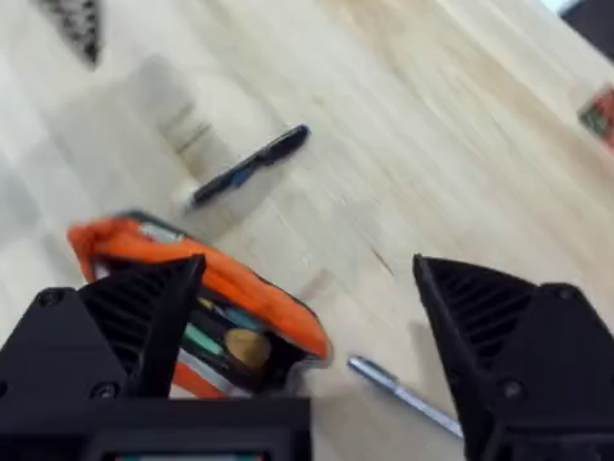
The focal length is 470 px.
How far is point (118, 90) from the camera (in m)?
0.489
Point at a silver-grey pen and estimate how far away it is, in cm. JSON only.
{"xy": [374, 373], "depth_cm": 39.2}
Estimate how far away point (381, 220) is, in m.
0.435
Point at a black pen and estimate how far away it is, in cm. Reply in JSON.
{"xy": [287, 145], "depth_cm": 45.5}
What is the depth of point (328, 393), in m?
0.395
